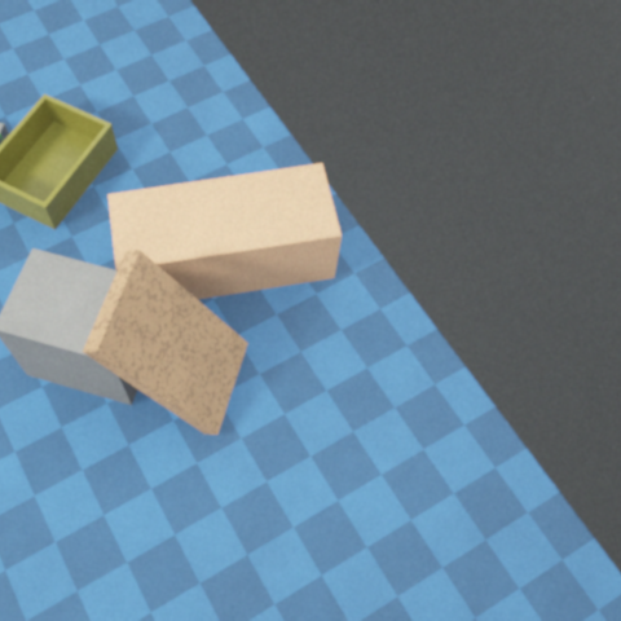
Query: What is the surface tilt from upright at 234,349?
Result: 35 deg
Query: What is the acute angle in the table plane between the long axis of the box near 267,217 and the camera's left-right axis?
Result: 12 deg
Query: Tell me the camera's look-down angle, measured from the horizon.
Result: 64 deg
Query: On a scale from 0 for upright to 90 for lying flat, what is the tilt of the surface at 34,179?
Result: 90 deg
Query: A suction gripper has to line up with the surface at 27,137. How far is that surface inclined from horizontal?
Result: 90 deg
